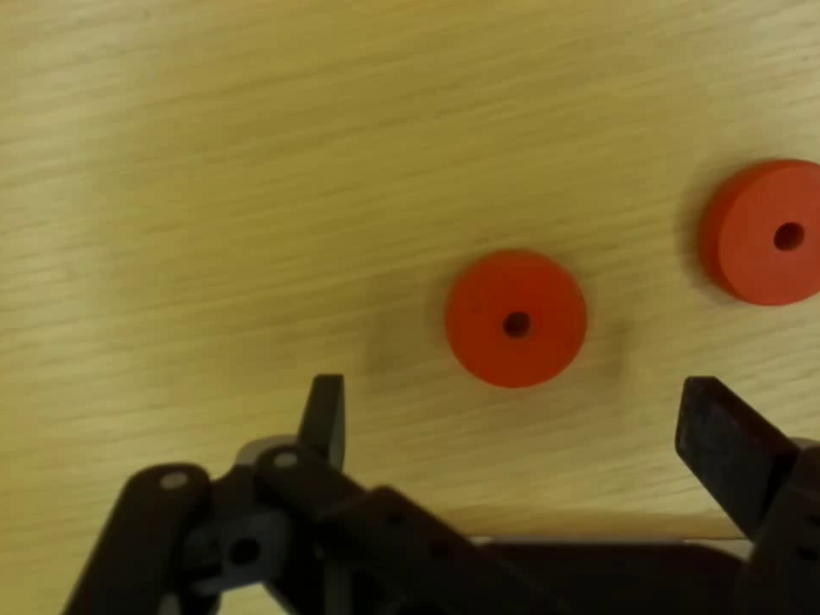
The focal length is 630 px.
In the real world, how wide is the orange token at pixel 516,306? 3.6cm wide.
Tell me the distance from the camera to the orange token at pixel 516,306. The depth is 16.1cm.
